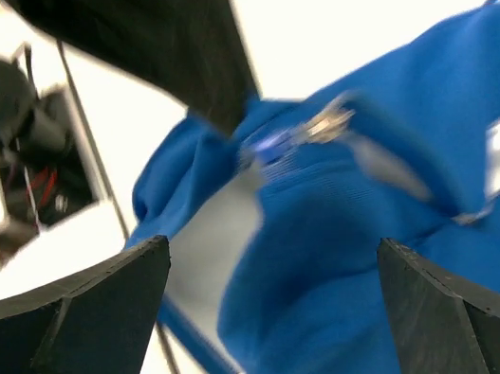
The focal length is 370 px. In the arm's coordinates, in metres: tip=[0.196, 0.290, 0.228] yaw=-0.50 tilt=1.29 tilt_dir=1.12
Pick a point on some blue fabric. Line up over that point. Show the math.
Blue fabric: pixel (304, 328)
Where the gripper would land: (308, 291)
Gap right in the picture: about -0.004 m
Gap up in the picture: about -0.023 m
Picture right, in the arm's axes = (cos(yaw), sin(yaw)) = (cos(-0.50), sin(-0.50)) = (0.878, -0.479)
Picture up, in the arm's axes = (-sin(yaw), cos(yaw)) = (0.479, 0.878)
Move = gap right * picture right + gap up * picture up = -0.004 * (0.878, -0.479) + (-0.023) * (0.479, 0.878) = (-0.015, -0.018) m
Goal = tip + move = (0.196, 0.290) + (-0.015, -0.018) = (0.181, 0.272) m
Distance to move = sqrt((-0.015)^2 + (-0.018)^2) = 0.023 m
Already lined up (within 0.02 m)? 0.023 >= 0.02, so no
